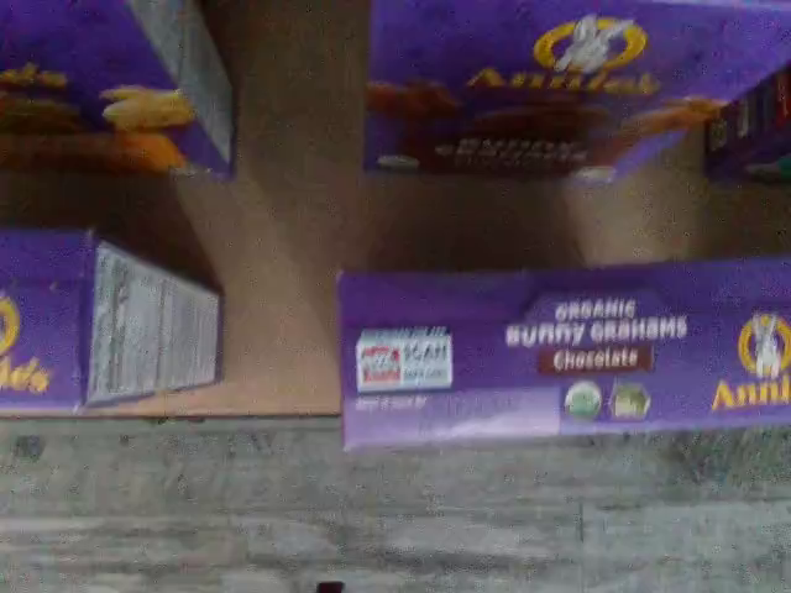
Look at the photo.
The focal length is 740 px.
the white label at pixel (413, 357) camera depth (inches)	8
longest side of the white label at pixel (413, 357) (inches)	1
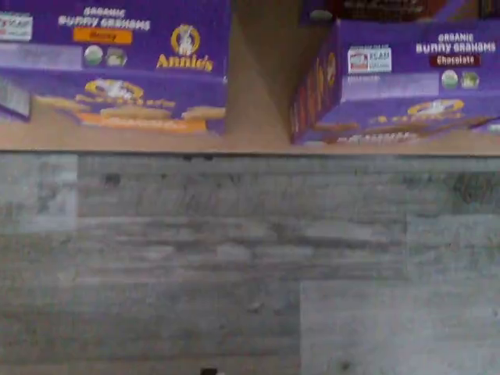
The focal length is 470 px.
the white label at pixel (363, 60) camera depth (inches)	11
